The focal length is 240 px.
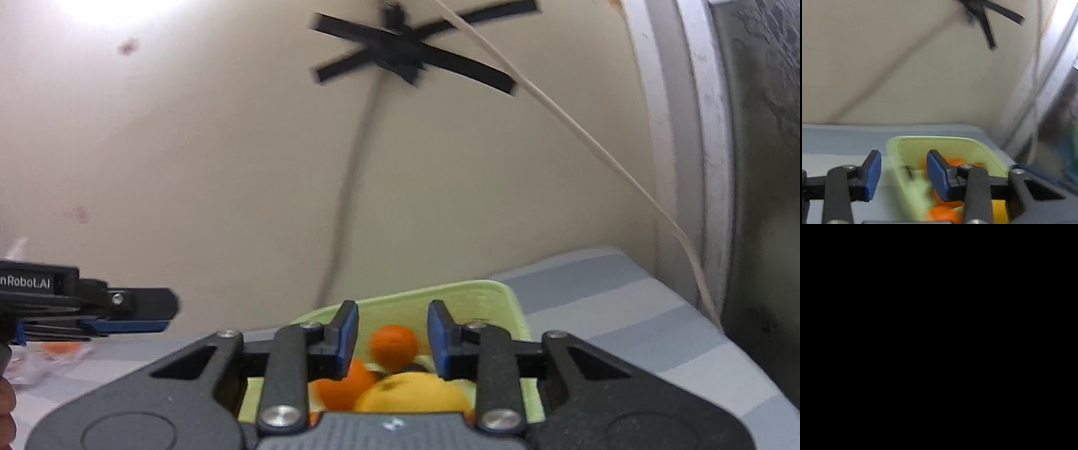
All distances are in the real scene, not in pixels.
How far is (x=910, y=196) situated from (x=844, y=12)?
9.63 inches

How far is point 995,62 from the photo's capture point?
0.50 m

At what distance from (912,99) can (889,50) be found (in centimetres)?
11.5

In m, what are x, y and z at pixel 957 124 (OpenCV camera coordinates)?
(0.042, 0.029, 0.548)

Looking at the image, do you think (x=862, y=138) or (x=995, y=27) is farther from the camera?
(x=995, y=27)

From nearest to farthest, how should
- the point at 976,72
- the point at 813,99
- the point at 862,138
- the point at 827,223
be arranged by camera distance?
the point at 827,223 → the point at 813,99 → the point at 862,138 → the point at 976,72

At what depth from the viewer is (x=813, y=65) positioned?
295 millimetres

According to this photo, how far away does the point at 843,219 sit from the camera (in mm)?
61

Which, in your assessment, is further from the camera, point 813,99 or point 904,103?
point 904,103

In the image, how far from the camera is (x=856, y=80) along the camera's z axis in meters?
0.35

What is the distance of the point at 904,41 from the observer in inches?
13.93

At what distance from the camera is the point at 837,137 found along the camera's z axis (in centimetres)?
33.7

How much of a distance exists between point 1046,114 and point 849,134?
1.601 feet

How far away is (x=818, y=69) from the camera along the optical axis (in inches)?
11.95

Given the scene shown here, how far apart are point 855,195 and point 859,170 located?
1.4cm

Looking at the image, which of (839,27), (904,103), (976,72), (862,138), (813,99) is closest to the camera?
(839,27)

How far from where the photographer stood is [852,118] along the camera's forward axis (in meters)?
0.39

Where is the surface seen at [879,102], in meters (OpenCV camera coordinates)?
(-0.104, -0.016, 0.399)

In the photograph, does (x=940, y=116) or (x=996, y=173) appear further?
(x=940, y=116)

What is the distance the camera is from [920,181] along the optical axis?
32.7 centimetres

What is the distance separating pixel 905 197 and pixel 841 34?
231 millimetres

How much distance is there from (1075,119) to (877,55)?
1.593 feet

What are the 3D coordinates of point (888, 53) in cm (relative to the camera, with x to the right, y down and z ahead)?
(-7.9, -9.1, 35.2)
